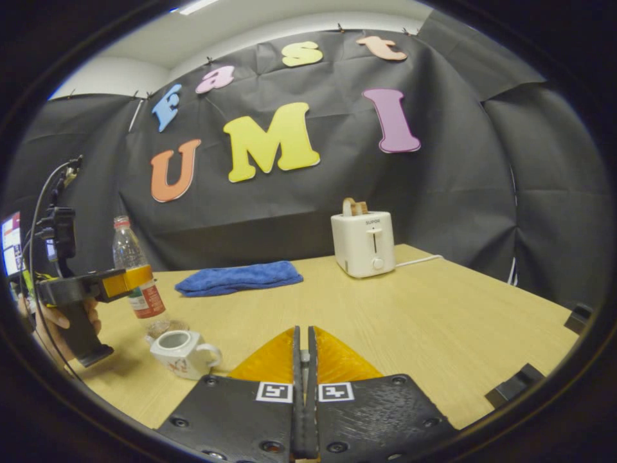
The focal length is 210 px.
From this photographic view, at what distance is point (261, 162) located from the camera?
0.729 metres

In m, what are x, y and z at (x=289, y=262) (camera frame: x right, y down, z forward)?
(-0.065, 0.119, 0.699)

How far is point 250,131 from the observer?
72.7 cm

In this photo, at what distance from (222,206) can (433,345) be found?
797 mm

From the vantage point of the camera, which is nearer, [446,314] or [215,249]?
[446,314]

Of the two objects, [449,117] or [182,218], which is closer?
[449,117]

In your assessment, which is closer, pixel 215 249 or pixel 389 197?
pixel 389 197

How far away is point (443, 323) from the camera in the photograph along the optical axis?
22.4cm

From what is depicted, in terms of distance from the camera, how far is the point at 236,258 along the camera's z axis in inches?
30.12

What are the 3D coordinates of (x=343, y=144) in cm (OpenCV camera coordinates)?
(12.2, -34.5, 65.3)

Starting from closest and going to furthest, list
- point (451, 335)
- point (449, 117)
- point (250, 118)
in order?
point (451, 335), point (449, 117), point (250, 118)

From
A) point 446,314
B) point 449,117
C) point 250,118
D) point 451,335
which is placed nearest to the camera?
point 451,335

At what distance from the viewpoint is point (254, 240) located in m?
0.746

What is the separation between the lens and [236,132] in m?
0.737

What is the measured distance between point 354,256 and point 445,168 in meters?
0.498

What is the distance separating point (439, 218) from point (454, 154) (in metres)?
0.272

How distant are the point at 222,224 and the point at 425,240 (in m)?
0.758

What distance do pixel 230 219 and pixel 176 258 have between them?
1.205 feet

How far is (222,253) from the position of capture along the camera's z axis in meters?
0.765

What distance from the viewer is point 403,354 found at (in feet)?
0.606

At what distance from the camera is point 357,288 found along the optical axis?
1.401 ft

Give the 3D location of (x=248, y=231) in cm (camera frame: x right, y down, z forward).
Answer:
(-22.3, -0.2, 74.0)

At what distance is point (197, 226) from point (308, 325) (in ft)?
2.216
